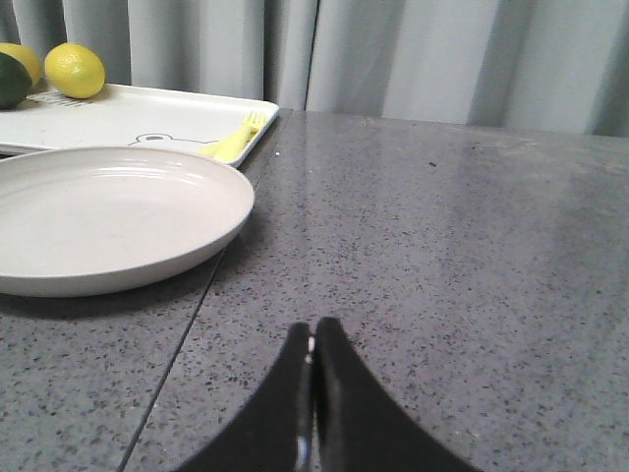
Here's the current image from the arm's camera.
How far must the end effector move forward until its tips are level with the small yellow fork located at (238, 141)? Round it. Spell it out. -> Thirty-nine centimetres
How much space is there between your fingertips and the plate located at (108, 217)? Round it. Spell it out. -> Twenty-seven centimetres
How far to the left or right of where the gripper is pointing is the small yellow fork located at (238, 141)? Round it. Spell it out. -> Left by eight centimetres
